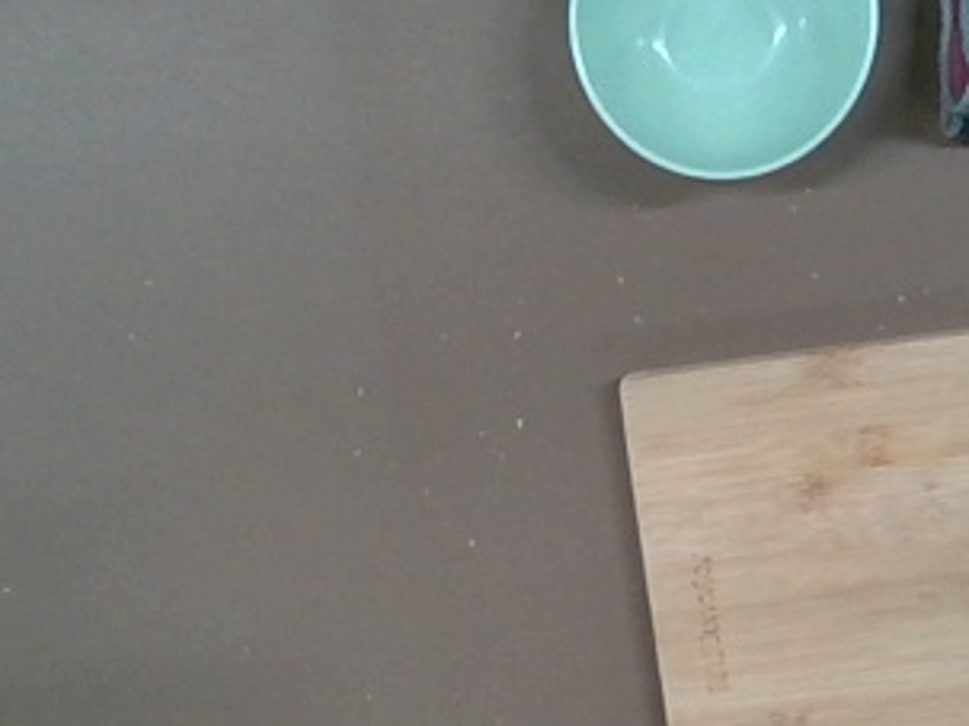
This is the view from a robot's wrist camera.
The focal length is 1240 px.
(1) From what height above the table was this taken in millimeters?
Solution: 559 millimetres.
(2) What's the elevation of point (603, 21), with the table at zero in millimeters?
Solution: 32 millimetres.
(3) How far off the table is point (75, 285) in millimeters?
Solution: 0 millimetres.
